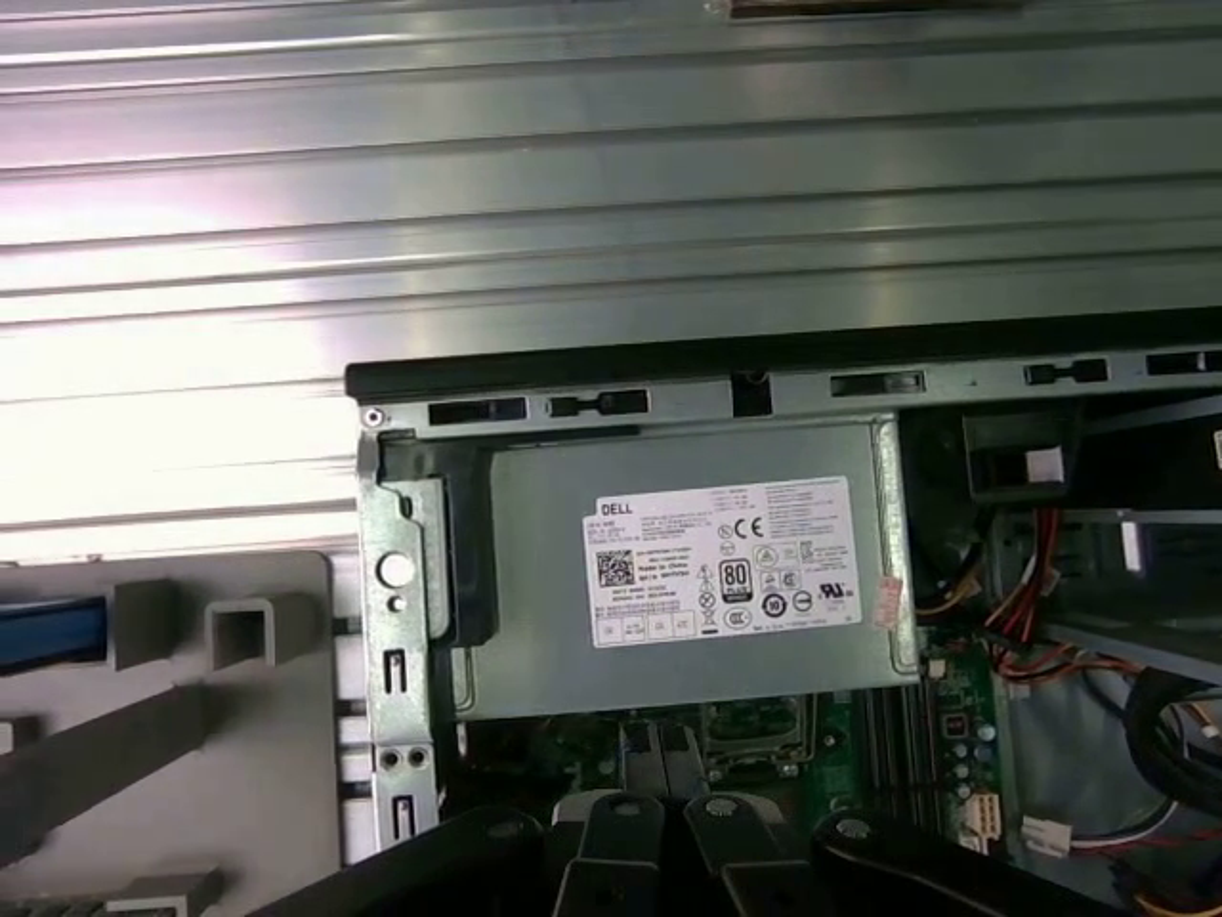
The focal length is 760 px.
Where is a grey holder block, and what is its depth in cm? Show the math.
Location: (273, 629)
Endpoints: (206, 638), (318, 626)
Size in pixels = √((318 − 206)² + (638 − 626)²) = 113 px
True size ≈ 5.1 cm
Distance from the camera = focal length × true size ÷ size in pixels = 760 × 5.1 ÷ 113 = 34.3 cm
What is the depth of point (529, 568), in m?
0.216
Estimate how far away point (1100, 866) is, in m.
0.361
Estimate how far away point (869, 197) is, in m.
0.389
